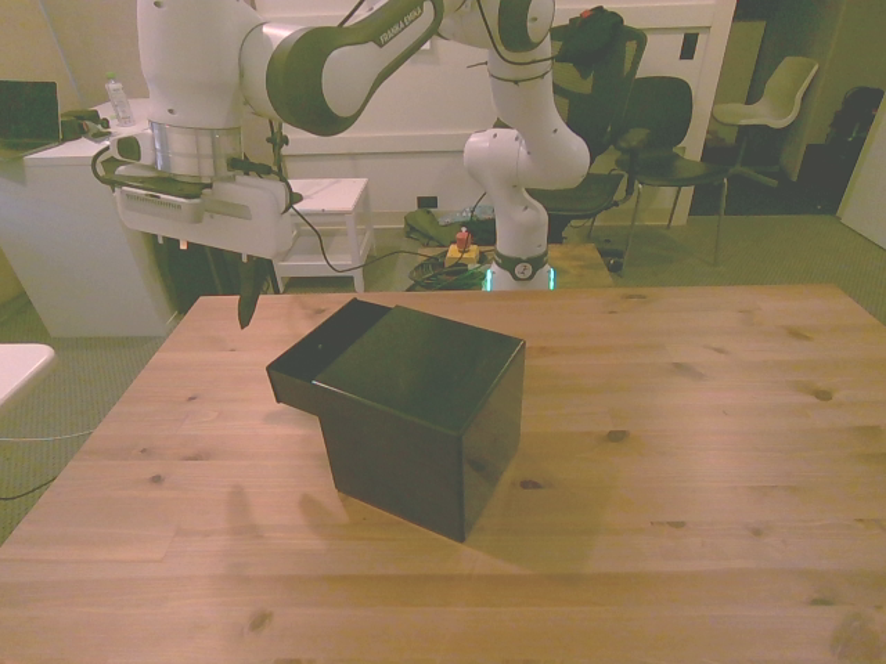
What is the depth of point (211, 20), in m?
0.49
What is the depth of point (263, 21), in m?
0.55
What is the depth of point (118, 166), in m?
0.57
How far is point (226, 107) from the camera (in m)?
0.53
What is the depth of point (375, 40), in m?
0.55
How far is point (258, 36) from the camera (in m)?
0.53
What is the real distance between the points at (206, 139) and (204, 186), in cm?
4.9
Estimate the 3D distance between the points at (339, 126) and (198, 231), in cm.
19.0
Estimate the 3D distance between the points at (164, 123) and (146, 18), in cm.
8.8
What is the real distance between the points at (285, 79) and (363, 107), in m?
0.08
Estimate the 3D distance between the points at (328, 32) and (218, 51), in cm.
10.4
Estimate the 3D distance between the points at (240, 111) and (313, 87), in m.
0.11
